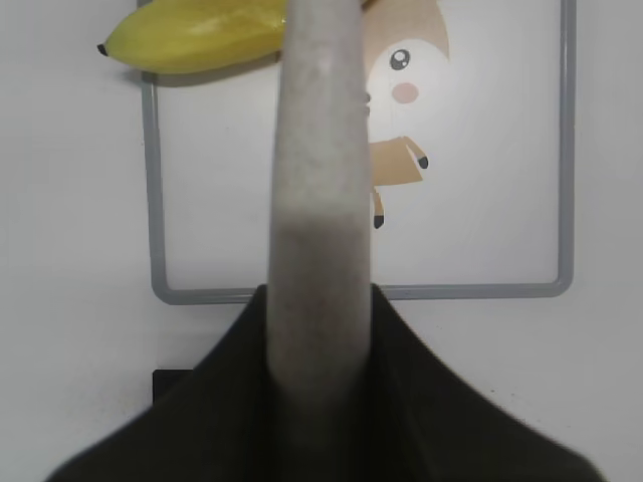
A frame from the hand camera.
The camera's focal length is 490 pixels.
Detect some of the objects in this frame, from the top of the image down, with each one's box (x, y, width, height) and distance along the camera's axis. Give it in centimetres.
1. yellow banana: [98, 0, 189, 73], 21.8 cm
2. white cutting board: [158, 0, 403, 289], 25.4 cm

